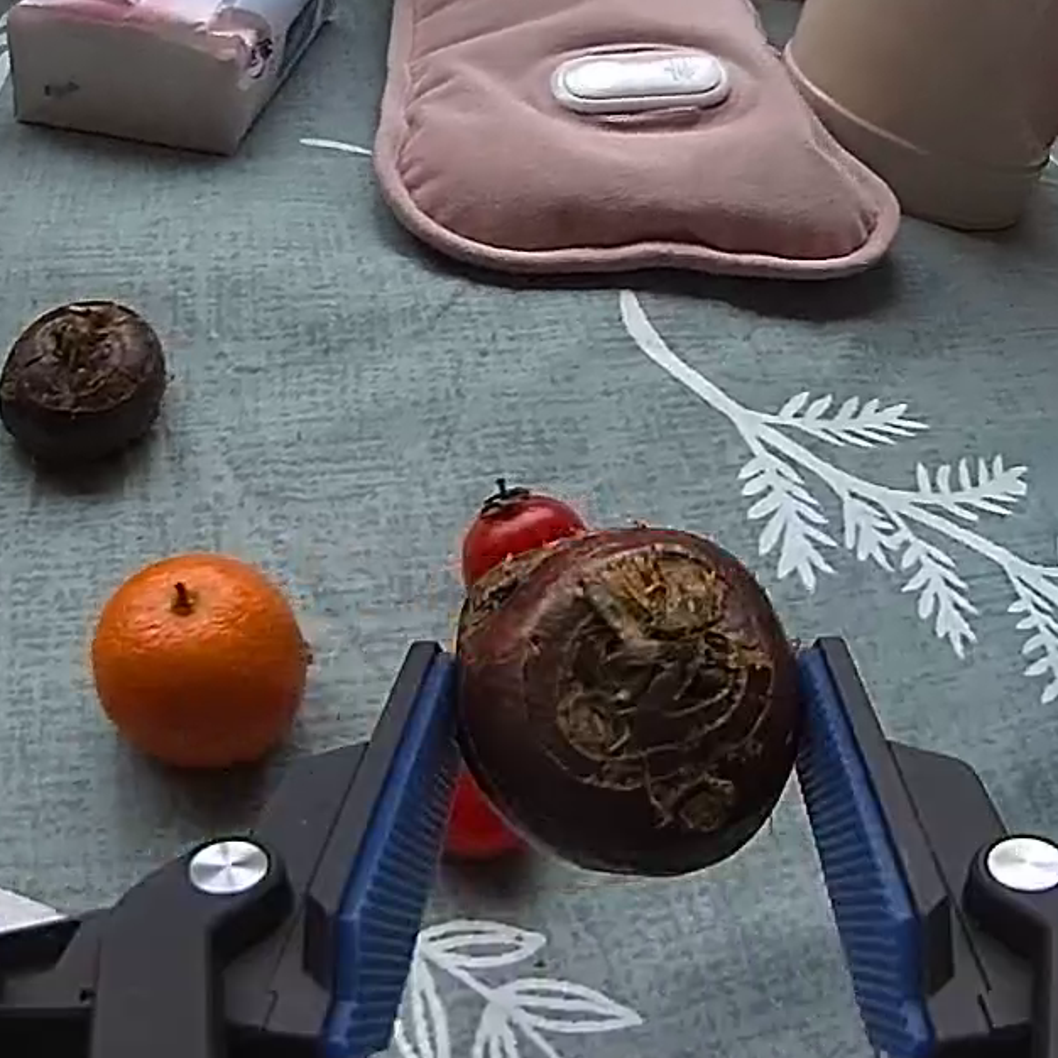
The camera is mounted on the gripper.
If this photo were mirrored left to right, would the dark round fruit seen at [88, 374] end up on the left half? no
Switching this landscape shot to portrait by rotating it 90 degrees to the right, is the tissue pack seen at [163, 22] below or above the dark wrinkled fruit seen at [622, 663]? above
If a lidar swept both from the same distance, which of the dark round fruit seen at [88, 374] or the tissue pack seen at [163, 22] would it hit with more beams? the tissue pack
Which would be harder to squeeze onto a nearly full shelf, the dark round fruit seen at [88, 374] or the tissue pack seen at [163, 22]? the tissue pack
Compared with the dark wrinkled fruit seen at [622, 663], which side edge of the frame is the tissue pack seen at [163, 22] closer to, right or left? left
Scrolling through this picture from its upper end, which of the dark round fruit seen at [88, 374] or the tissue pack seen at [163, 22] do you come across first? the tissue pack
